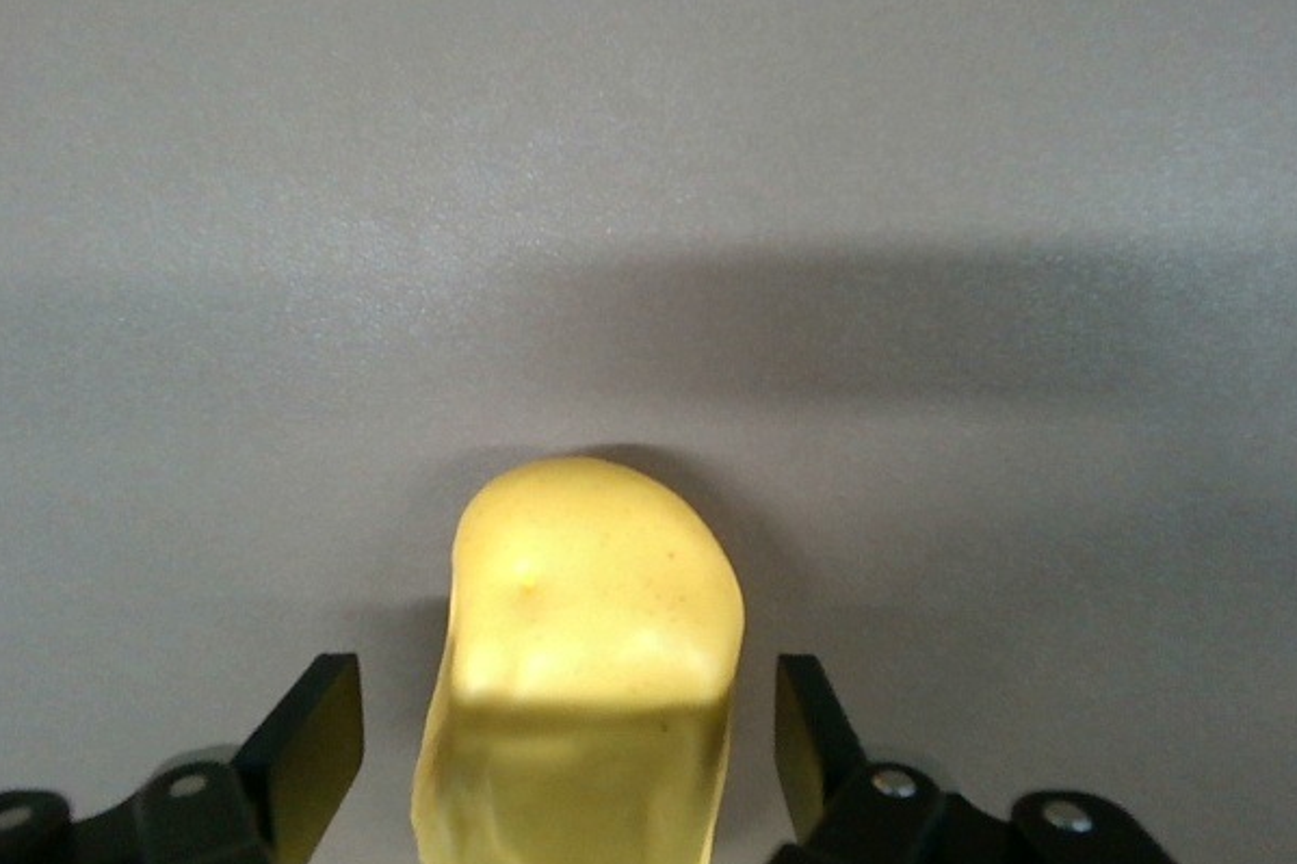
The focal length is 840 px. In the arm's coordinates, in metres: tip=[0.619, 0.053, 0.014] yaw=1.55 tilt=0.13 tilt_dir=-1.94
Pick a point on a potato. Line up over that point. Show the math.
Potato: pixel (579, 687)
Going straight down, the gripper lands at: (568, 720)
Error right in the picture ≈ 0.009 m
Error up in the picture ≈ 0.020 m
Picture right, in the arm's axes = (cos(yaw), sin(yaw)) = (cos(1.55), sin(1.55)) = (0.021, 1.000)
Picture up, in the arm's axes = (-sin(yaw), cos(yaw)) = (-1.000, 0.021)
Move = error right × picture right + error up × picture up = 0.009 × (0.021, 1.000) + 0.020 × (-1.000, 0.021) = (-0.020, 0.009) m
New position = tip + move = (0.619, 0.053) + (-0.020, 0.009) = (0.599, 0.062) m
Length of the move = √((-0.020)² + 0.009²) = 0.022 m
Lined up before the move (within 0.02 m)? 0.022 ≥ 0.02, so no
